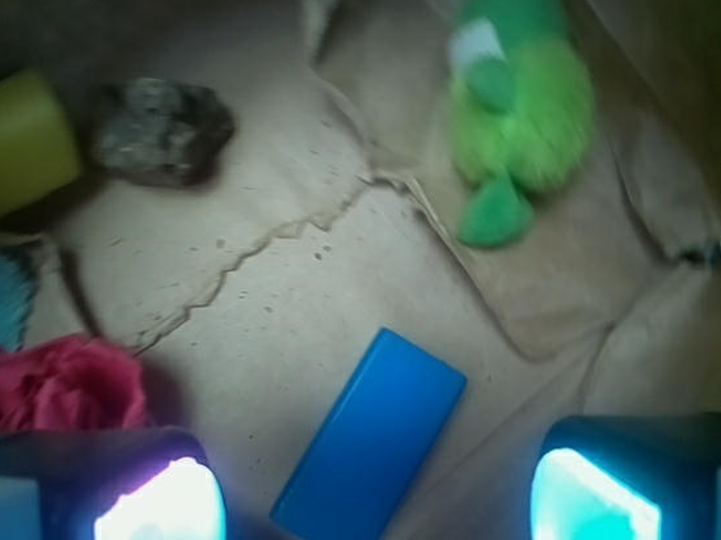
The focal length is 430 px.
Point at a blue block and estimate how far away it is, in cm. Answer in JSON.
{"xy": [341, 496], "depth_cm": 12.6}
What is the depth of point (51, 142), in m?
0.116
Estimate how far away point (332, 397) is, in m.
0.140
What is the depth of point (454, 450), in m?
0.135
